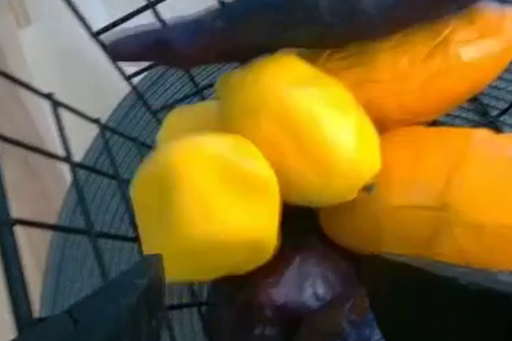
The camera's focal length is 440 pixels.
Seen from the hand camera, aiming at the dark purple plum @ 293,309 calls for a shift down.
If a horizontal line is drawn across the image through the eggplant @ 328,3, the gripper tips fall below it.
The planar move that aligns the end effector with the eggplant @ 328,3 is 0.025 metres right and 0.066 metres up.
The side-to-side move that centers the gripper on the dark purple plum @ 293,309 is 0.013 metres right.
